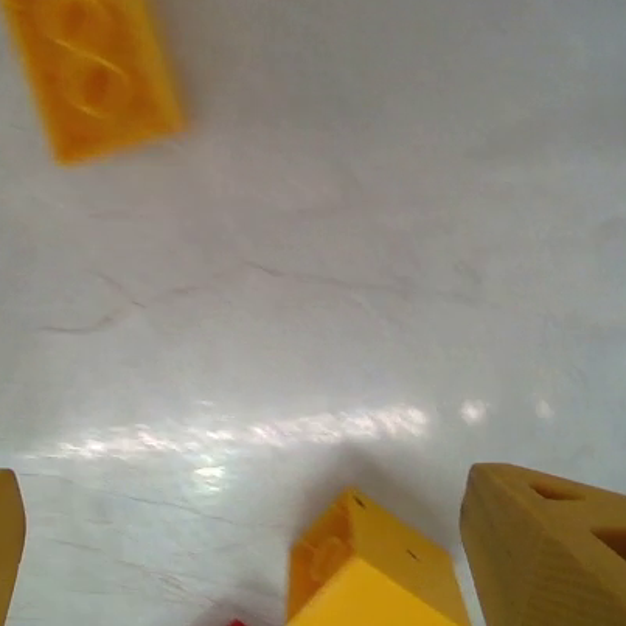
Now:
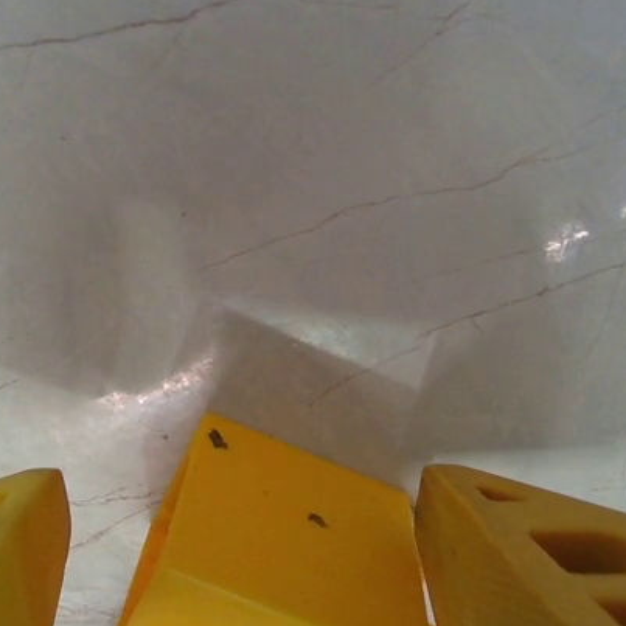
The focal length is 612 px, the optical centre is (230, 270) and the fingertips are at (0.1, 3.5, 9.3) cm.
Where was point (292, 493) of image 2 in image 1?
[400, 538]
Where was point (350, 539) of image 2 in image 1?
[428, 569]
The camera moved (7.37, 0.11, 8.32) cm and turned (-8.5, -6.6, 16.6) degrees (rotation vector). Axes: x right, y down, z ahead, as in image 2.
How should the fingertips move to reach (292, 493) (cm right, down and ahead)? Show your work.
Same point in image 1: (400, 538)
Lens distortion: small
With the camera's turn undone = (400, 538) rotated by (8.5, 6.6, -16.6) degrees = (526, 378)
Parallax in x = 526 - 292 = 234 px
Pixels from centre = 526 - 230 = 296 px
Depth = (focal length * move right - pixels from centre * move ahead) / parallax = (612 * 7.37 - 296 * 8.32) / 234 = (4510.44 - 2462.72) / 234 = 2047.72 / 234 = 8.8 cm
Right of the camera = (x - centre x) * depth / focal length = (292 - 230) * 8.8 / 612 = 0.9 cm
Down from the camera = (y - centre y) * depth / focal length = (493 - 270) * 8.8 / 612 = 3.2 cm
From the fingertips = (right, down, depth) - fingertips = (0.9, 3.2, 8.8) - (0.1, 3.5, 9.3) = (0.8, -0.3, -0.5) cm
Between the fingers? yes
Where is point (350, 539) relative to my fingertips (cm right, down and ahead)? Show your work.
Same point in image 1: (428, 569)
Lens distortion: small
With the camera's turn undone = (428, 569) rotated by (8.5, 6.6, -16.6) degrees = (561, 399)
Parallax in x = 561 - 350 = 211 px
Pixels from centre = 561 - 230 = 331 px
Depth = (focal length * move right - pixels from centre * move ahead) / parallax = (612 * 7.37 - 331 * 8.32) / 211 = (4510.44 - 2753.92) / 211 = 1756.52 / 211 = 8.3 cm
Right of the camera = (x - centre x) * depth / focal length = (350 - 230) * 8.3 / 612 = 1.6 cm
Down from the camera = (y - centre y) * depth / focal length = (539 - 270) * 8.3 / 612 = 3.6 cm
From the fingertips = (right, down, depth) - fingertips = (1.6, 3.6, 8.3) - (0.1, 3.5, 9.3) = (1.5, 0.1, -1.0) cm
Between the fingers? yes
